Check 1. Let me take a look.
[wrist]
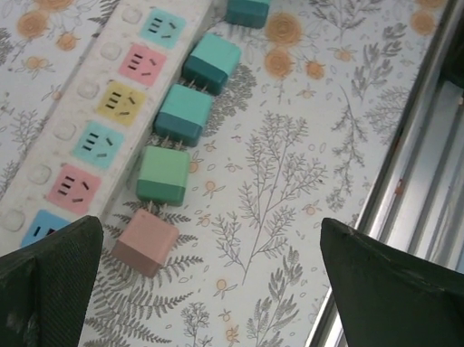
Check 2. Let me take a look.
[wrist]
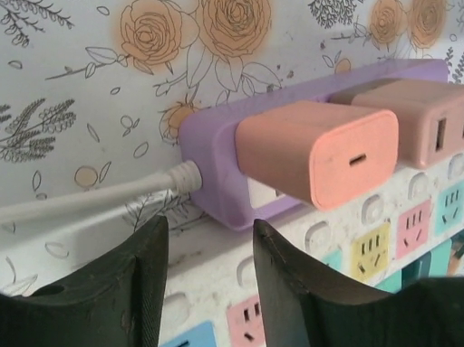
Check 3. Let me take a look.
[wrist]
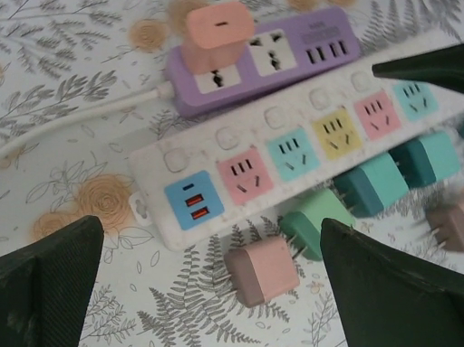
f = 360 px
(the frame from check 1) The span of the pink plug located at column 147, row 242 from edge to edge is 41 mm.
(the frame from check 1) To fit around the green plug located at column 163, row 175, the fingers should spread 41 mm.
